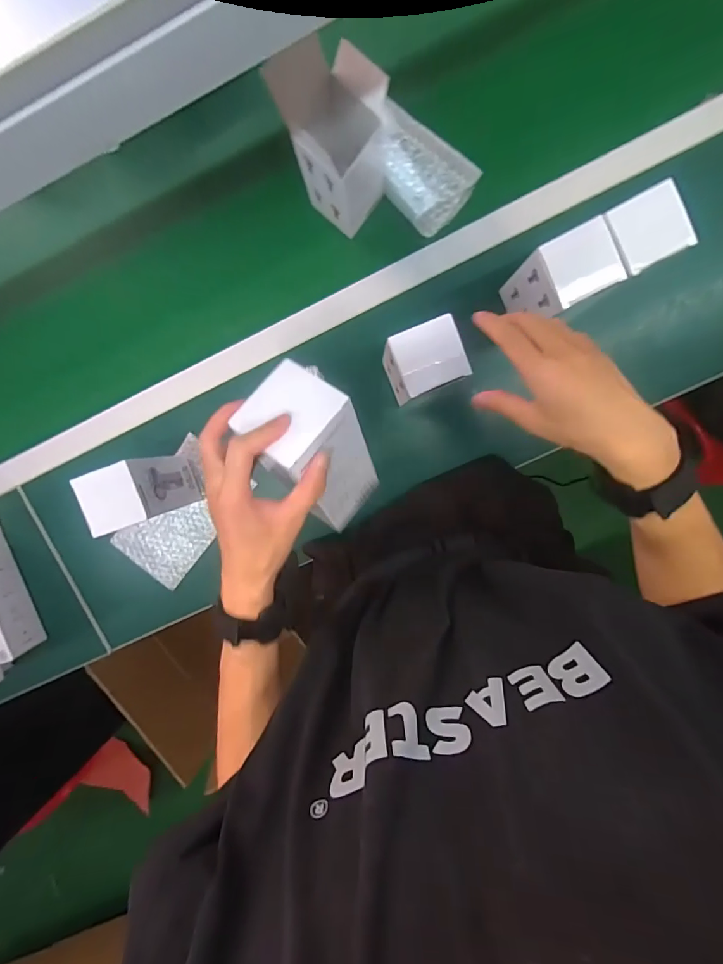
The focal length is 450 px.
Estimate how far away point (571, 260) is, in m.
0.49
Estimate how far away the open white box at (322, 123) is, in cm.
52.7
